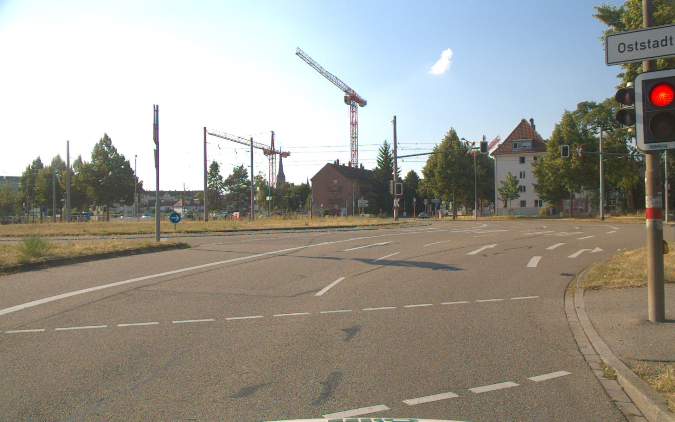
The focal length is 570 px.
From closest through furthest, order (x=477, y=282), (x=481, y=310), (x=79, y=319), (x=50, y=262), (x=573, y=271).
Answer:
1. (x=79, y=319)
2. (x=481, y=310)
3. (x=477, y=282)
4. (x=573, y=271)
5. (x=50, y=262)

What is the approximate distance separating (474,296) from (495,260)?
6564mm

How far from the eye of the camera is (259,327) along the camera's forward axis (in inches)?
286

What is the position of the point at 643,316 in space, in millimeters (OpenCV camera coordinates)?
(4191, 1442, 7908)

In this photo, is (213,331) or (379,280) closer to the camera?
(213,331)

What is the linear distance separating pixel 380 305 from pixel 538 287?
12.3ft

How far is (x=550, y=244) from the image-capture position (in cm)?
2134

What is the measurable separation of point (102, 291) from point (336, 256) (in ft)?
28.3

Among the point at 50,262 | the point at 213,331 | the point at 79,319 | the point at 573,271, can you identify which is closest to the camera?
the point at 213,331

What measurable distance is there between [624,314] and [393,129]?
135ft

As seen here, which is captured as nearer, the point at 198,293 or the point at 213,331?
the point at 213,331

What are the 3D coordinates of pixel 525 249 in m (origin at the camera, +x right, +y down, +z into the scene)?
(6.25, 1.38, 19.42)

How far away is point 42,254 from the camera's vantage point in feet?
50.6

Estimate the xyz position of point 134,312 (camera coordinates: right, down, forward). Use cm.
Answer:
(-303, 146, 827)

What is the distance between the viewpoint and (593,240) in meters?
23.3

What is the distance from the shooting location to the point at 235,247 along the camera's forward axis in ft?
71.0

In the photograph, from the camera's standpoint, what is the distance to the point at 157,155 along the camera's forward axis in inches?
843

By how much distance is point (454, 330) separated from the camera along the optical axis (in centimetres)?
725

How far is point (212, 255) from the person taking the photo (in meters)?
18.2

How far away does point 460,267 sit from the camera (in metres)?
14.7

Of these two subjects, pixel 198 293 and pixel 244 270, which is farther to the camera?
pixel 244 270

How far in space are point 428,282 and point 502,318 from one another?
3784 mm

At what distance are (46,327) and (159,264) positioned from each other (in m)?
8.08
